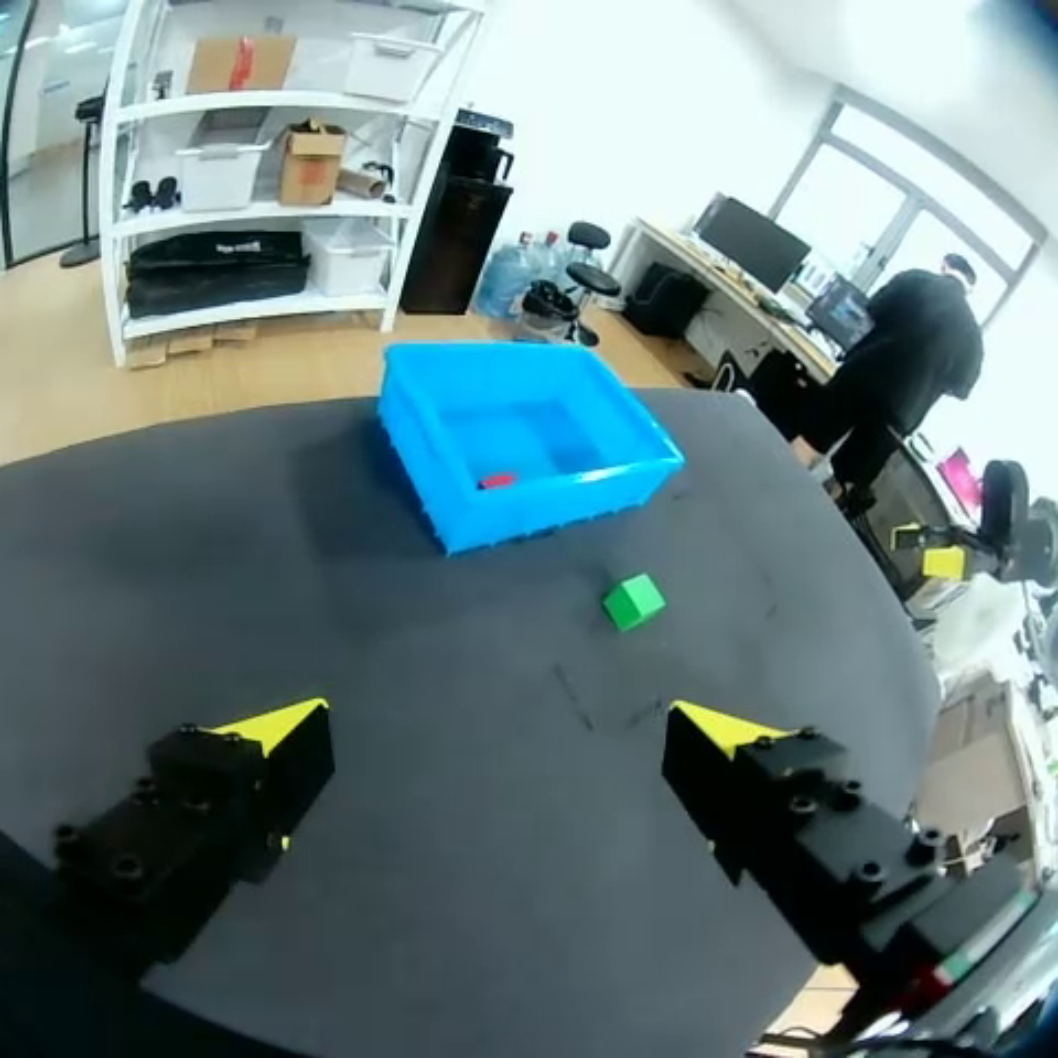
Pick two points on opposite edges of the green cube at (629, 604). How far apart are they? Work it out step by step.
Real size ≈ 4.4 cm
Endpoints: (609, 616), (658, 587)
Size in the image = √((658 − 609)² + (616 − 587)²) = 57 px
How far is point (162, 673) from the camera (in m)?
0.212
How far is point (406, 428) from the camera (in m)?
0.341
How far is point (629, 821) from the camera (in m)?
0.254
